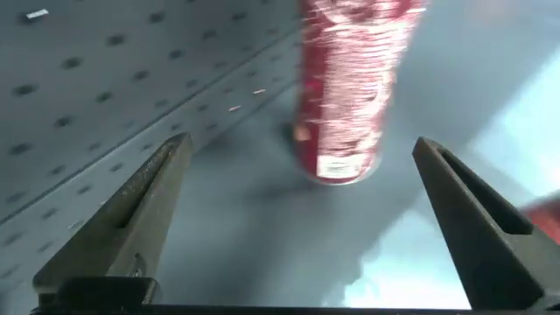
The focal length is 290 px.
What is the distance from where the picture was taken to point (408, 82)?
26.3 centimetres

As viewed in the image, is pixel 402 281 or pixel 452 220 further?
pixel 402 281

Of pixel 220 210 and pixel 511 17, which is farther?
pixel 511 17

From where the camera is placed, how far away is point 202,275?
19.3 centimetres

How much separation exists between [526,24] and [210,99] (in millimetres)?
341

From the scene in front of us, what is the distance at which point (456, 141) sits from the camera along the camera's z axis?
0.23m

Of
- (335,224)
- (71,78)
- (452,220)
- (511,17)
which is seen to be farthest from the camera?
(511,17)

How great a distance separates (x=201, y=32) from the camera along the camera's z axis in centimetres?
17.5

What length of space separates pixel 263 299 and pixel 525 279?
0.481 ft

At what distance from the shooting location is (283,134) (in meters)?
0.24

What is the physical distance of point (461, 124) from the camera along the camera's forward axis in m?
0.24

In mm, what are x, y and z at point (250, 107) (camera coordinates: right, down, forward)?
(-25, -47, 251)

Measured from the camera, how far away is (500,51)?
11.08 inches

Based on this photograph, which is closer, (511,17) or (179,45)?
(179,45)

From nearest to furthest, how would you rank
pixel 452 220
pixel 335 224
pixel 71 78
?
pixel 452 220 → pixel 71 78 → pixel 335 224

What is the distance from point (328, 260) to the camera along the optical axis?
0.621 ft

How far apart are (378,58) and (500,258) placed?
102 millimetres

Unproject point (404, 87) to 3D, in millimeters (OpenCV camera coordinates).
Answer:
(114, -66, 260)

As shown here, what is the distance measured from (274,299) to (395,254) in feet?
0.28

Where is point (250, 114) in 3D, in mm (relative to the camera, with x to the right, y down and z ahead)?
(-26, -42, 257)

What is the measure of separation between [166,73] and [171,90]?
0.045 ft

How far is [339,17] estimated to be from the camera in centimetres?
12.9

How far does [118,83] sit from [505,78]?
31.9 cm
